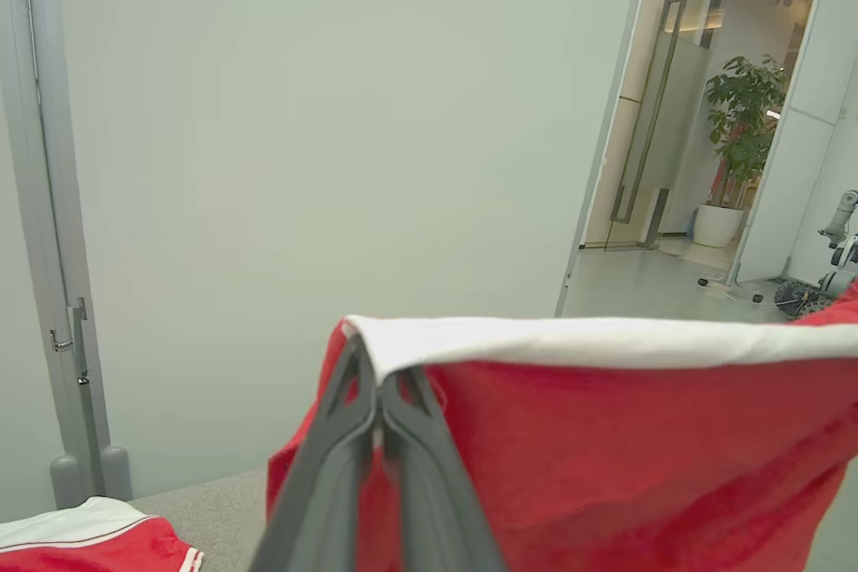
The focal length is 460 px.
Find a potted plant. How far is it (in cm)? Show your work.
Location: (747, 90)
Opposite edges: (720, 246), (750, 63)
Apparent size = √((750 − 720)² + (246 − 63)²) = 185 px
Real size ≈ 158.1 cm
Depth = focal length × real size / apparent size = 460 × 158.1 / 185 = 393.1 cm
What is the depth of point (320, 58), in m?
0.639
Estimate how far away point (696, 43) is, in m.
3.461
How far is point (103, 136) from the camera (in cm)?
56.0
